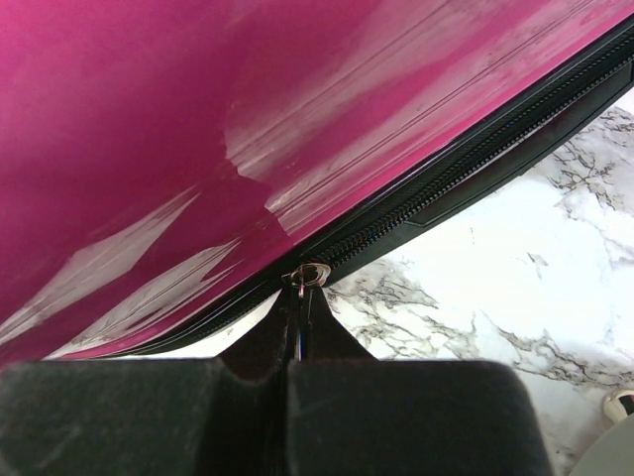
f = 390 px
Depth-wise, of the surface at [436, 365] and the surface at [584, 159], the nearer is the surface at [436, 365].
Depth-wise, of the surface at [292, 394] and the surface at [254, 369], the nearer is the surface at [292, 394].
A string stretched from the surface at [254, 369] to the surface at [599, 250] would measure two hundred forty-five millimetres.
Taking depth into account, the surface at [597, 165] and the surface at [432, 262] are one hundred eighteen millimetres apart.
